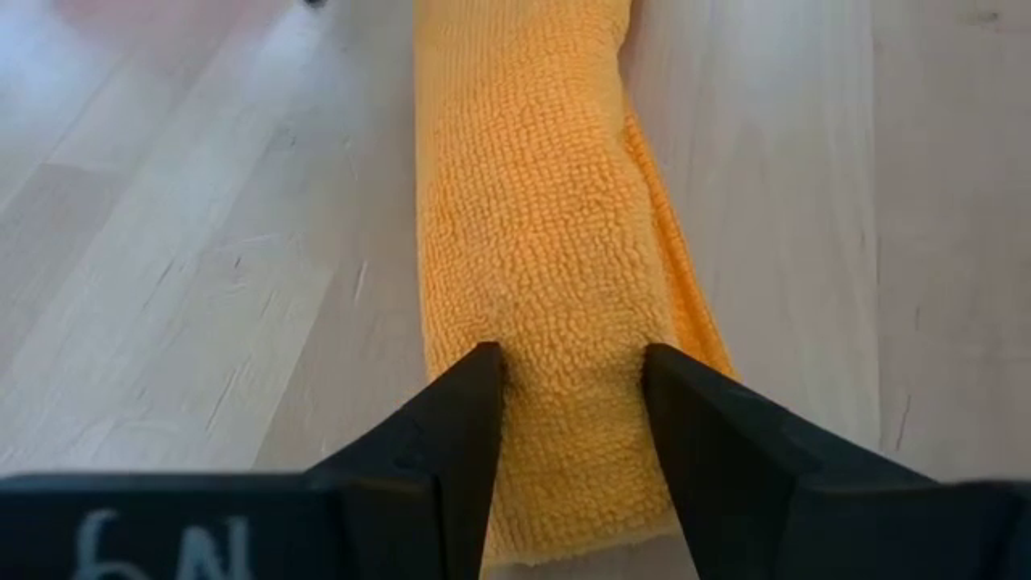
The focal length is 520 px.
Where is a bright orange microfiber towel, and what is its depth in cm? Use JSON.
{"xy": [556, 273], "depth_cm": 11.4}
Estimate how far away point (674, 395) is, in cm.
8.6
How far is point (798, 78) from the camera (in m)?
0.16
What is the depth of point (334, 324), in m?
0.15
